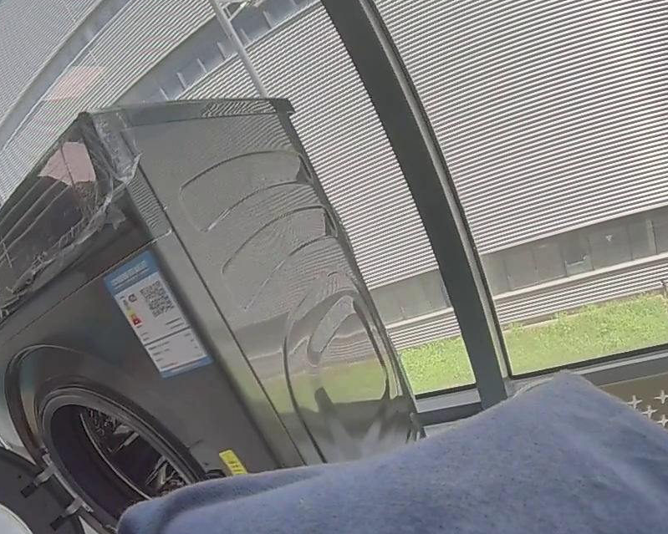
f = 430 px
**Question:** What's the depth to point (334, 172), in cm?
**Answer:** About 106.1 centimetres from the camera.

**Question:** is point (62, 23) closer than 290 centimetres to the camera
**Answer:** Yes

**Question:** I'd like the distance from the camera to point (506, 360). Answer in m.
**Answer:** About 1.078 metres from the camera.

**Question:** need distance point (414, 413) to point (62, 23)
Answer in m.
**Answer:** Just about 1.486 metres.

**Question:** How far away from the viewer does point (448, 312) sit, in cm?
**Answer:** 109.4 centimetres from the camera.

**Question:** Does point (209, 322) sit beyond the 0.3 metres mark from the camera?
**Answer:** Yes

